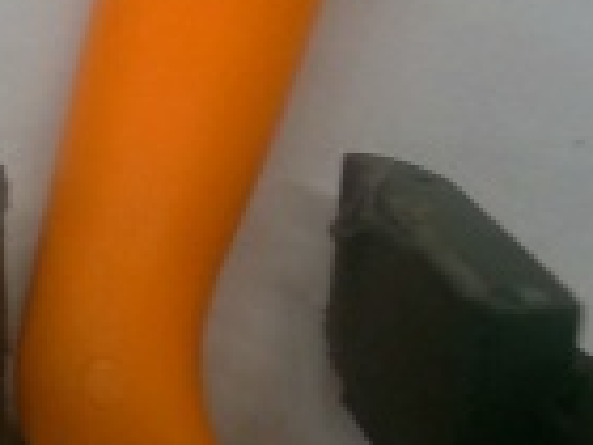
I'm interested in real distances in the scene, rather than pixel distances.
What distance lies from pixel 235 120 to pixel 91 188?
0.017m

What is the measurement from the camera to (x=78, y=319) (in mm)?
92

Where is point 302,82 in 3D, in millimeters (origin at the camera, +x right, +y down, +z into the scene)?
(0, -17, 117)

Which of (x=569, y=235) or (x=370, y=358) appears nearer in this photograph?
(x=370, y=358)

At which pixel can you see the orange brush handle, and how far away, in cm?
(205, 158), 9.8 cm

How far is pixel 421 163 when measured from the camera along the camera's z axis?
118mm

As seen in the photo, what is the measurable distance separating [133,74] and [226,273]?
0.027 meters

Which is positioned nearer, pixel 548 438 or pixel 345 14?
pixel 548 438

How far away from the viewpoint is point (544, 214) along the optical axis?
120 mm

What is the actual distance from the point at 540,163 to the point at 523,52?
1.4 centimetres

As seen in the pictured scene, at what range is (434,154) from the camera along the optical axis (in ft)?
0.388

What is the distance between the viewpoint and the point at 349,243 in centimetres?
9.3

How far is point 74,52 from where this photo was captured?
112 millimetres

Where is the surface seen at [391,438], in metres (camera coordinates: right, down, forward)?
(0.008, 0.020, 0.086)

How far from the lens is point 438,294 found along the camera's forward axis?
0.078 meters

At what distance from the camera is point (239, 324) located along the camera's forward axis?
110mm

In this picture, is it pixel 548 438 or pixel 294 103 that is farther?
pixel 294 103

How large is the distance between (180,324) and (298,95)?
0.118 ft
